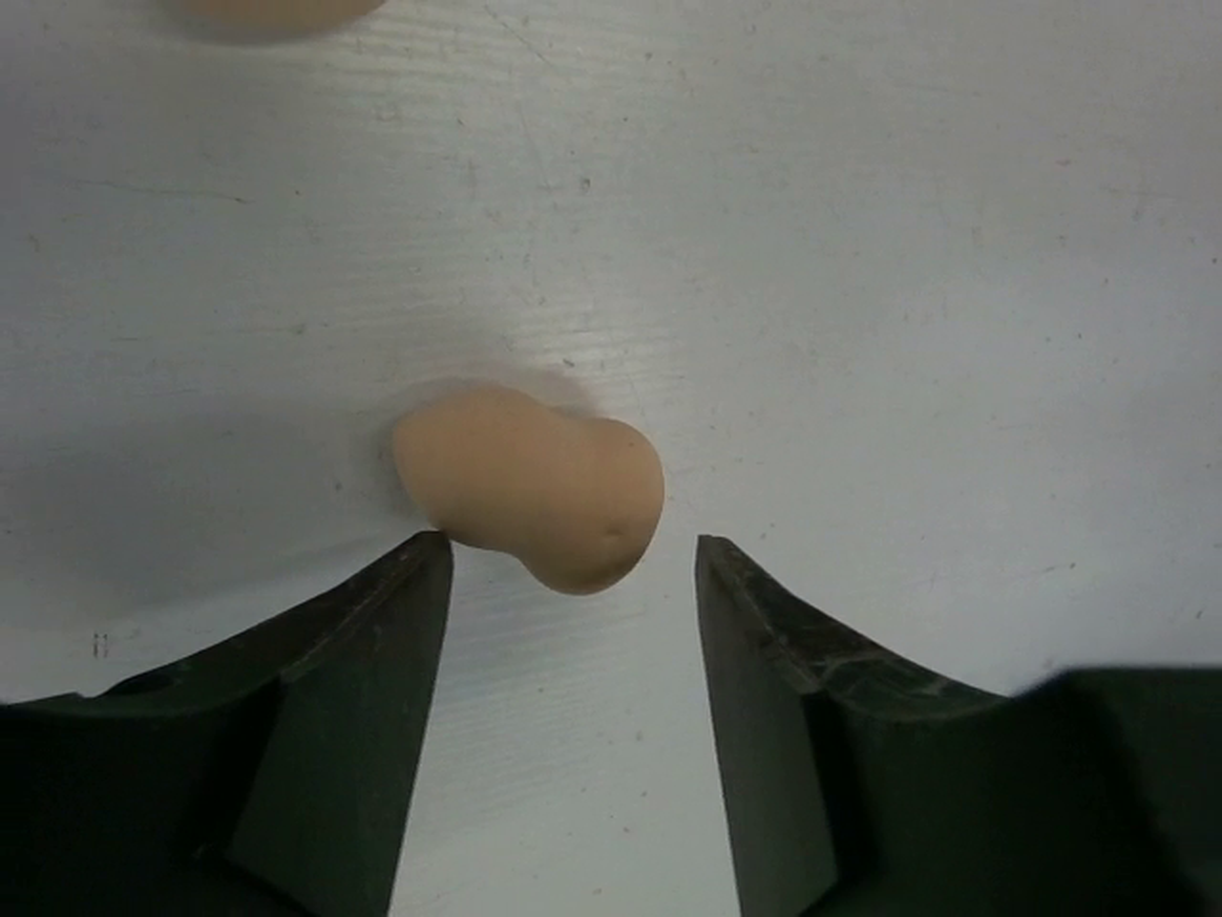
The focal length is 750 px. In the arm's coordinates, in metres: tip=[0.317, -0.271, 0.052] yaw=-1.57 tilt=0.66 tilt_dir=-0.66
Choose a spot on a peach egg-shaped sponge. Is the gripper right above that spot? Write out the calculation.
Peach egg-shaped sponge: at (531, 482)
Where the gripper would land: (569, 550)
Error right in the picture: about -0.008 m
Error up in the picture: about 0.016 m
Picture right, in the arm's axes = (cos(yaw), sin(yaw)) = (cos(-1.57), sin(-1.57)) = (0.001, -1.000)
Picture up, in the arm's axes = (-sin(yaw), cos(yaw)) = (1.000, 0.001)
Move = error right * picture right + error up * picture up = -0.008 * (0.001, -1.000) + 0.016 * (1.000, 0.001) = (0.016, 0.008) m
New position = tip + move = (0.317, -0.271) + (0.016, 0.008) = (0.333, -0.263) m
Length of the move = sqrt(0.016^2 + 0.008^2) = 0.018 m
Lined up (within 0.02 m)? 0.018 < 0.02, so yes
